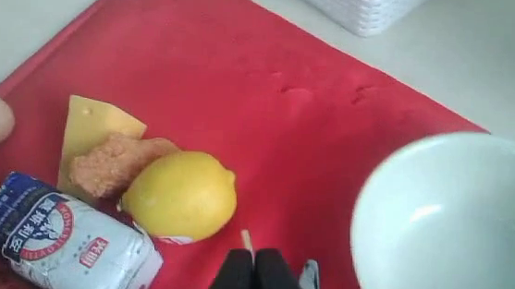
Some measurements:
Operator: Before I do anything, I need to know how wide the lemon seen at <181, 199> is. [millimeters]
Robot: The lemon seen at <181, 199>: about 55 millimeters.
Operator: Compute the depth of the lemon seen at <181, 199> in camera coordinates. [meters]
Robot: I'd estimate 0.252 meters.
